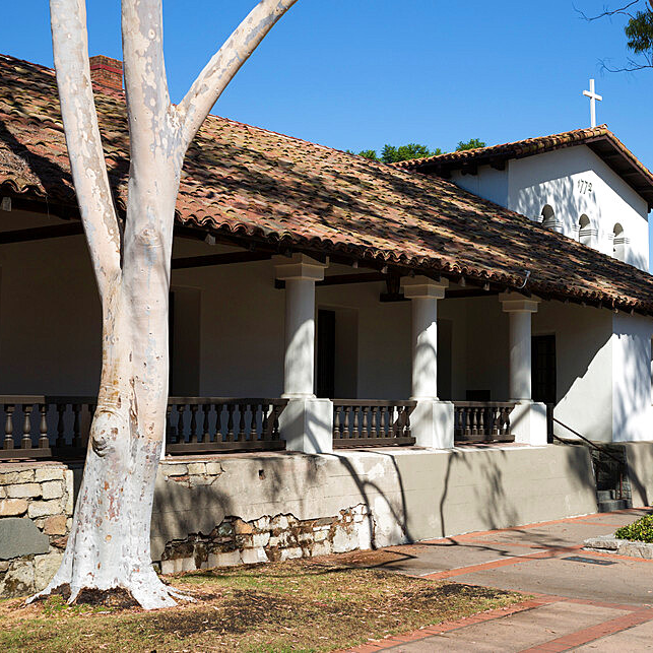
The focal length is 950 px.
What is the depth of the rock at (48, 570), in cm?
817.2
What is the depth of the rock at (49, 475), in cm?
835.9
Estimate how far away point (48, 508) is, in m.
8.258
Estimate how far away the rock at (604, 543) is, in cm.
1138.3
